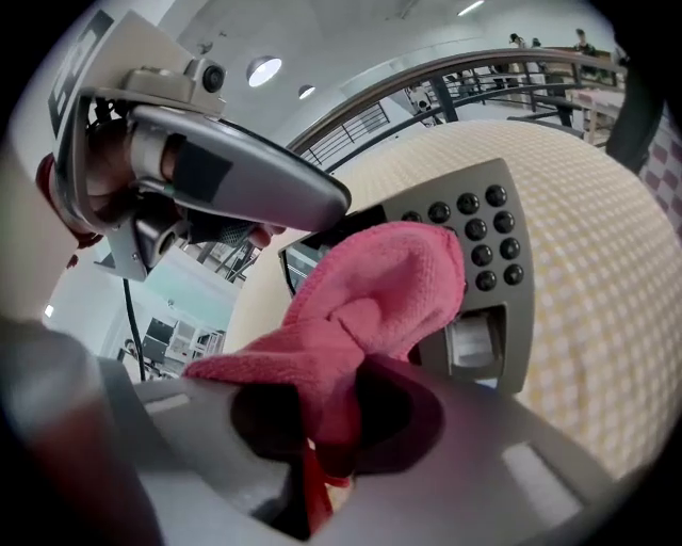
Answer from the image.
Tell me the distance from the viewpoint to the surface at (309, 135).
around 0.684 metres
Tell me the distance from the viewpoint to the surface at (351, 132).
around 5.957 metres
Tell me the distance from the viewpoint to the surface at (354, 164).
around 0.566 metres
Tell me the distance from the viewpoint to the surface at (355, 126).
around 5.734 metres
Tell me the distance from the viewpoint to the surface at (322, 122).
around 0.640 metres
